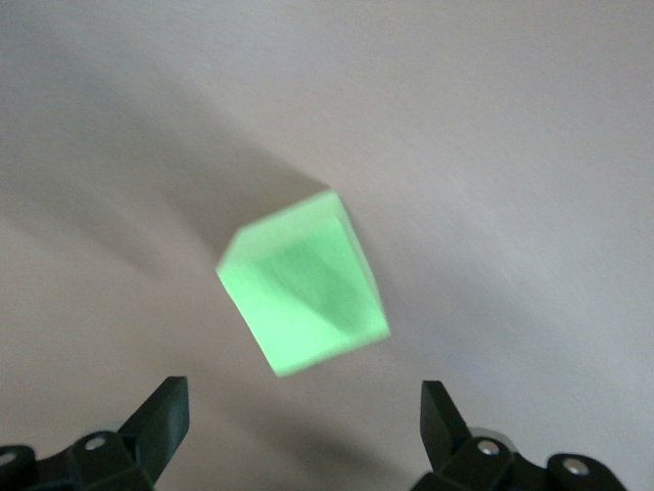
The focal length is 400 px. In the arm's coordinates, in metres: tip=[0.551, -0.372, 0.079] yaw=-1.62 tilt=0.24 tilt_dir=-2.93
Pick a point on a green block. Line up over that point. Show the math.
Green block: pixel (293, 271)
Where the gripper would land: (305, 371)
Gap right in the picture ~ -0.003 m
Gap up in the picture ~ 0.051 m
Picture right, in the arm's axes = (cos(yaw), sin(yaw)) = (cos(-1.62), sin(-1.62)) = (-0.049, -0.999)
Picture up, in the arm's axes = (-sin(yaw), cos(yaw)) = (0.999, -0.049)
Move = gap right * picture right + gap up * picture up = -0.003 * (-0.049, -0.999) + 0.051 * (0.999, -0.049) = (0.051, 0.000) m
Target = tip + move = (0.551, -0.372) + (0.051, 0.000) = (0.602, -0.372) m
Length of the move = sqrt(0.051**2 + 0.000**2) = 0.051 m
Lined up already (within 0.02 m)? 0.051 >= 0.02, so no
